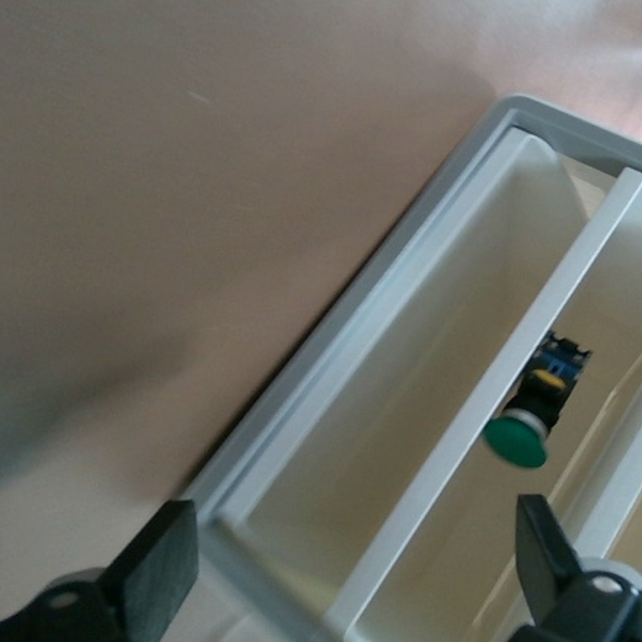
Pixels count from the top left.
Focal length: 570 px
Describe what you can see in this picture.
A light-coloured bin with dividers sits on a brownish surface, with a green push button on a black and blue body in one compartment and two dark gripper fingers at the bottom of the view.
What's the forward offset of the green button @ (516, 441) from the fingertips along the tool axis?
9.9 cm ahead.
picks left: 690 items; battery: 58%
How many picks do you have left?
I have 690 items left to pick.
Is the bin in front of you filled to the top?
No, it's mostly empty.
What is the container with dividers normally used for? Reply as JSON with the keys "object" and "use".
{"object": "divided bin", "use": "storing and sorting items in separate compartments"}
